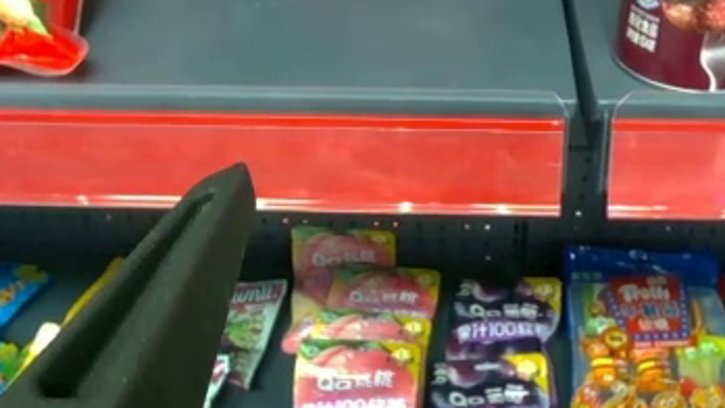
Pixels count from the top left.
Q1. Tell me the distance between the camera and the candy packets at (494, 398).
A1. 599 mm

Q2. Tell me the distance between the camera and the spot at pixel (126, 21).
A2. 349 mm

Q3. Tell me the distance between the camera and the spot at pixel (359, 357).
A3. 623 mm

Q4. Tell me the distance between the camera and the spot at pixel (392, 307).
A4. 667 mm

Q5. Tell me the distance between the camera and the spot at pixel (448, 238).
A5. 705 mm

